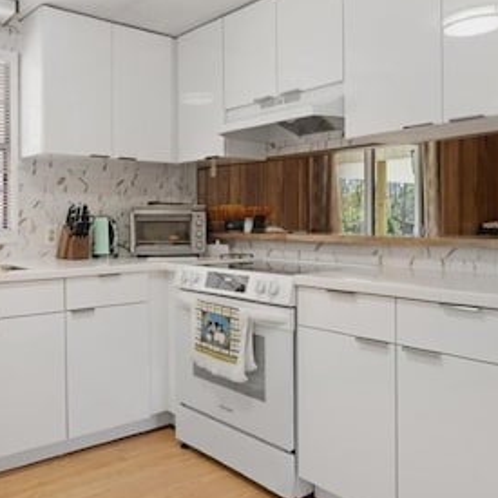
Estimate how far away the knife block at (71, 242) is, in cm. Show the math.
Edges: (66, 224), (66, 260)
True size ≈ 21.1 cm
Apparent size = 260 − 224 = 36 px
Focal length ≈ 550 px
Distance from the camera = focal length × true size / apparent size = 550 × 21.1 / 36 = 322.4 cm
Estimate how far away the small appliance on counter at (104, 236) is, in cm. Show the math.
Edges: (102, 215), (104, 257)
True size ≈ 25.9 cm
Apparent size = √((104 − 102)² + (257 − 215)²) = 42 px
Distance from the camera = focal length × true size / apparent size = 550 × 25.9 / 42 = 339.2 cm
